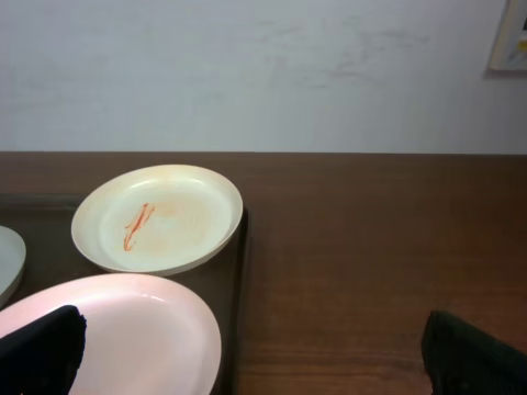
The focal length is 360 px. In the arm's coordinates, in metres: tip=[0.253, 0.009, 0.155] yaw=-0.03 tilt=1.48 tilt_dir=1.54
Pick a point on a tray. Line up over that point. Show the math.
Tray: at (239, 247)
Where the gripper would land: below the image
Offset right in the image ≈ -0.018 m
Offset up in the image ≈ 0.246 m
Image right, in the arm's axes = (cos(yaw), sin(yaw)) = (cos(-0.03), sin(-0.03)) = (1.000, -0.030)
Image up, in the arm's axes = (-sin(yaw), cos(yaw)) = (0.030, 1.000)
Move = offset right × image right + offset up × image up = -0.018 × (1.000, -0.030) + 0.246 × (0.030, 1.000) = (-0.011, 0.247) m
Target = tip + move = (0.253, 0.009) + (-0.011, 0.247) = (0.242, 0.256) m
Length of the move = √((-0.011)² + 0.247²) = 0.247 m
Lined up already (within 0.02 m)? 0.247 ≥ 0.02, so no
